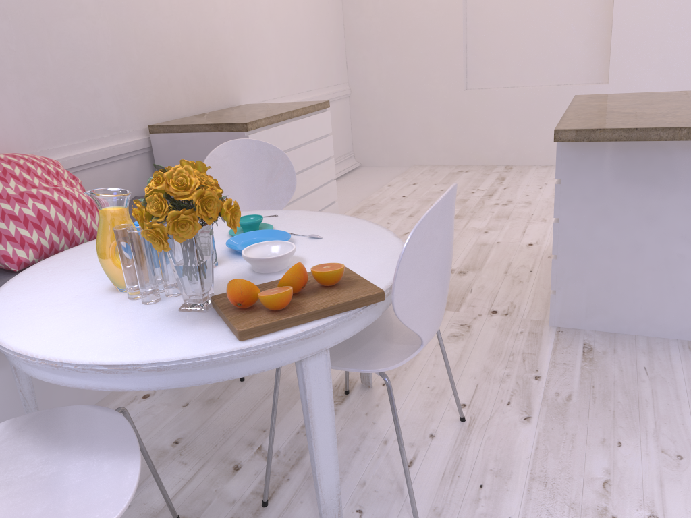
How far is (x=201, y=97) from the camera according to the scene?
12.7ft

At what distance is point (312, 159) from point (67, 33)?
1534 millimetres

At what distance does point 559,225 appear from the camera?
2371 millimetres

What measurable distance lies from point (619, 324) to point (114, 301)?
1923 millimetres

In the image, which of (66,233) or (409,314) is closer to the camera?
(409,314)

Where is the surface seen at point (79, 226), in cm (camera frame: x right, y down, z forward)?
(-107, -13, 240)

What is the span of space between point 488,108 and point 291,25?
1.94 metres

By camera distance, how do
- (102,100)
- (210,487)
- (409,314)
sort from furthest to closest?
(102,100)
(210,487)
(409,314)

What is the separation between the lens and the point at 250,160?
8.48 ft

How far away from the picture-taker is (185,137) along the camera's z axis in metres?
3.30

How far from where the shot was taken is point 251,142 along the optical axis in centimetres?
257

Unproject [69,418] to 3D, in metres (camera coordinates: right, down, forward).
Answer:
(-0.62, 0.36, 1.34)

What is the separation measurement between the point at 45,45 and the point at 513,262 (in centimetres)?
257

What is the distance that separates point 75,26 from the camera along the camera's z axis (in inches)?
115

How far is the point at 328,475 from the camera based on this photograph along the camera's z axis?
143cm

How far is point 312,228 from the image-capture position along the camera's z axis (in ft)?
6.41

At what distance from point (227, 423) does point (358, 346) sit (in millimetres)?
715

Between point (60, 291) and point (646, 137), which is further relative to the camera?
point (646, 137)

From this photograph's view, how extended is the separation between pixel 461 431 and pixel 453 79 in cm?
431

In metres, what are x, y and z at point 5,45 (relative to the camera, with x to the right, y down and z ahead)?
(-1.48, -0.93, 2.60)

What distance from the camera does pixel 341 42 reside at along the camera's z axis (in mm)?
5751

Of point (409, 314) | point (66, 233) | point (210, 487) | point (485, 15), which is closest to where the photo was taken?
point (409, 314)
